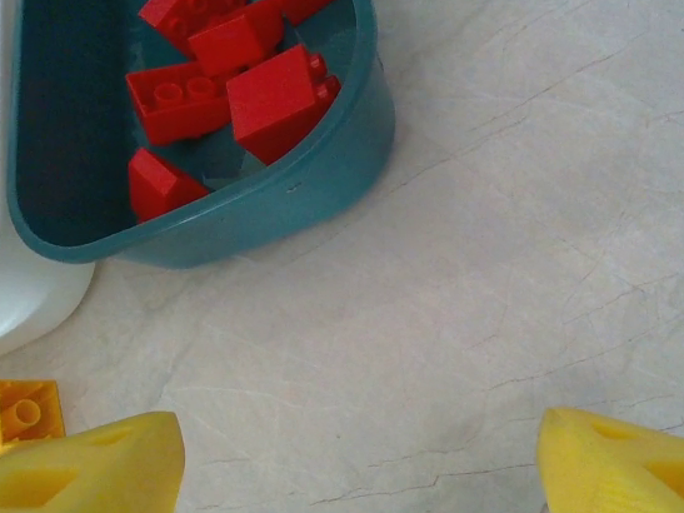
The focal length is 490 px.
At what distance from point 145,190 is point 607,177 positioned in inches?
7.44

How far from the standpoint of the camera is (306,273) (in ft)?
0.70

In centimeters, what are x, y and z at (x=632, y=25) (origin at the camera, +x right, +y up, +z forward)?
(11.1, 8.8, 18.3)

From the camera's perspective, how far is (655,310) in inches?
6.17

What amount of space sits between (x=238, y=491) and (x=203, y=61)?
0.19m

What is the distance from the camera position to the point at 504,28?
0.670ft

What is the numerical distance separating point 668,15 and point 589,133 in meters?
0.05

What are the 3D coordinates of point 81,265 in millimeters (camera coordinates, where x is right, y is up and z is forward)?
(-131, -5, 248)

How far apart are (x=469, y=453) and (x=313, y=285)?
0.09 metres

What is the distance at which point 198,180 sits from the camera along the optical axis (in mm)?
246

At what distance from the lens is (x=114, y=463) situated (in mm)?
72

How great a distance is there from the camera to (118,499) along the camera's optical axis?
71 mm

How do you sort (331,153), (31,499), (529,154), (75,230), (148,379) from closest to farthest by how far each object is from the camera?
(31,499)
(331,153)
(529,154)
(75,230)
(148,379)

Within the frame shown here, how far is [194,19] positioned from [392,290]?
175mm

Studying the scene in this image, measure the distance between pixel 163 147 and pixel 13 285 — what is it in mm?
98

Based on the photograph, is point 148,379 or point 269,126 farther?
point 148,379

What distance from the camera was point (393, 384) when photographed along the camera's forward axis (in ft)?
0.61

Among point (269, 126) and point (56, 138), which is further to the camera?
point (56, 138)

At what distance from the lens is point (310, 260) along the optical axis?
213mm

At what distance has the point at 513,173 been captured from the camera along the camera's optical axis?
0.19 m

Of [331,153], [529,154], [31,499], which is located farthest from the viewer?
[529,154]

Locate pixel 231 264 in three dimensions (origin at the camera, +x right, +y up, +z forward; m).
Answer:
(-0.051, -0.004, 0.229)

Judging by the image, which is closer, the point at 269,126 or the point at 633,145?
the point at 633,145
